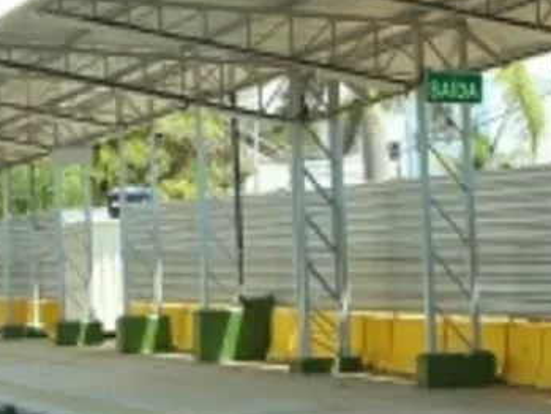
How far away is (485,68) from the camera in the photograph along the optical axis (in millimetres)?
25278

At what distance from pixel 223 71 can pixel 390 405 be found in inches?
360

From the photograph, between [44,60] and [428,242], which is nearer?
[428,242]

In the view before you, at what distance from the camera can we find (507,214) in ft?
81.8

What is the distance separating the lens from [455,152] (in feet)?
168

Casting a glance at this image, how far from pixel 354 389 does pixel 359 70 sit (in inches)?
179

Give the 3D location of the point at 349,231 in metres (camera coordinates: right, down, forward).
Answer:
(1.14, 0.38, 29.14)

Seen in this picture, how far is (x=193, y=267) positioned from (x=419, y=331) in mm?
9825

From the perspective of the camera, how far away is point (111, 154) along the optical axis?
6711cm

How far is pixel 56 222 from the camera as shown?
39414 millimetres

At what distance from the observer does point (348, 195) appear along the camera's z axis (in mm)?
29088

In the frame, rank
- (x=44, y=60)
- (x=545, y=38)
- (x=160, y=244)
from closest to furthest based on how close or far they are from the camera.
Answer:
(x=545, y=38) → (x=44, y=60) → (x=160, y=244)

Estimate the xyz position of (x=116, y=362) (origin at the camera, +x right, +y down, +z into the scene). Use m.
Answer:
(-2.73, 2.66, 31.99)

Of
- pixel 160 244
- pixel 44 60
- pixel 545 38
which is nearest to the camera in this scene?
pixel 545 38

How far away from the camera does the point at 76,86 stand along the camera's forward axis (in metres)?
32.3

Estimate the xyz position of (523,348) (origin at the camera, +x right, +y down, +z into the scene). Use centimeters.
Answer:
(310, 177, 2379)

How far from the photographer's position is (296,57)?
2505 centimetres

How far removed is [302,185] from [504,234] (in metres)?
3.72

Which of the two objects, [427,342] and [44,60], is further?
[44,60]

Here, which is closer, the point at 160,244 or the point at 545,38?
the point at 545,38

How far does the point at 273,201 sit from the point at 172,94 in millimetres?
3330

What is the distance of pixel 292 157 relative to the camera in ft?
89.2

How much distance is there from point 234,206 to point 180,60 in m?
5.83
